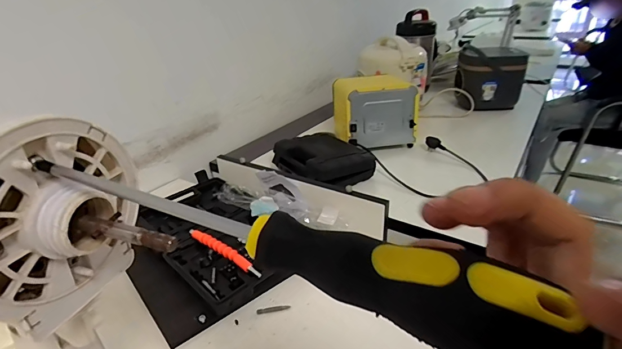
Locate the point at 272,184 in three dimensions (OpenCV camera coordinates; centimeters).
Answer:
(-7.5, 1.9, 70.0)

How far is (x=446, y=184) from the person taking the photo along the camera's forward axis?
895 millimetres

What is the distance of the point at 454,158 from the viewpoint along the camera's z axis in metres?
0.89

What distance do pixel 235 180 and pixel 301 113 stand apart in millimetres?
540

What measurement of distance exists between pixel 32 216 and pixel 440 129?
1.19m

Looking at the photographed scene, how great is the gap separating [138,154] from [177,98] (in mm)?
155

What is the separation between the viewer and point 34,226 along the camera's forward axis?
0.550 feet

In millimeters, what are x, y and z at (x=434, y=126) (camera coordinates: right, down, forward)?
(421, -162, 1211)

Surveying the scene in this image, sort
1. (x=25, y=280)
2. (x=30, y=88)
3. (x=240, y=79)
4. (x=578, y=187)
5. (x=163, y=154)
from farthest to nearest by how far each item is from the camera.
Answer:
1. (x=578, y=187)
2. (x=240, y=79)
3. (x=163, y=154)
4. (x=30, y=88)
5. (x=25, y=280)

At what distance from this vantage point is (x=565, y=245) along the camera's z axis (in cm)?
11.4

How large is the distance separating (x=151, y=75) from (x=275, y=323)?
0.59 metres

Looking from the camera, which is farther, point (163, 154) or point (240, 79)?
point (240, 79)

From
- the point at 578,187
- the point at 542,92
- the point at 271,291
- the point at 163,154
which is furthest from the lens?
the point at 578,187

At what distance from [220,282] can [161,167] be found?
43.1 cm

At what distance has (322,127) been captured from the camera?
45.26 inches

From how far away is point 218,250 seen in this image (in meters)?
0.56

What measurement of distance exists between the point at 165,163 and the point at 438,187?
0.68 meters

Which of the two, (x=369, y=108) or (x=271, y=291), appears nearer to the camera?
(x=271, y=291)

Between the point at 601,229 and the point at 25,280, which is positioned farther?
the point at 601,229

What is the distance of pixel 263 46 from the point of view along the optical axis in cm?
101.0

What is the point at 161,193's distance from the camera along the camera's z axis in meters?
0.85

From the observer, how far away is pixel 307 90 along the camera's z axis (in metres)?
1.28

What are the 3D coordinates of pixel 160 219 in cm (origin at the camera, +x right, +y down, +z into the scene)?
(-29.3, 8.7, 69.4)
